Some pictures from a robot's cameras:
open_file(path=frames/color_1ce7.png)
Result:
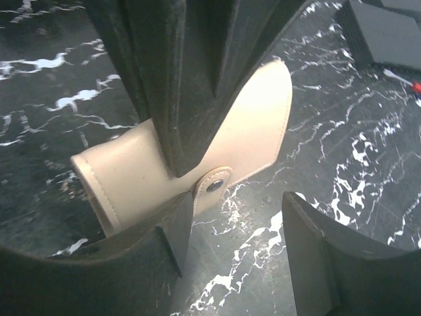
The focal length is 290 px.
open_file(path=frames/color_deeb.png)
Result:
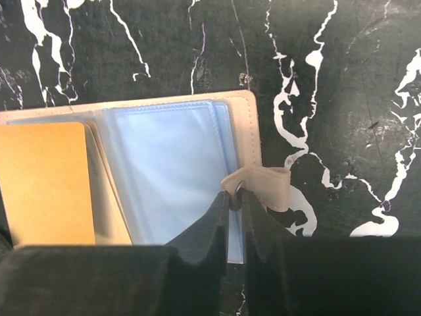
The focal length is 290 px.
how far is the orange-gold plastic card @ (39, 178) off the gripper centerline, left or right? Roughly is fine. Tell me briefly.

I'd say 0.08 m left.

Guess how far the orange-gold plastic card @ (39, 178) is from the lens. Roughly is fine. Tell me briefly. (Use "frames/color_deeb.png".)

It's roughly 0.13 m from the lens.

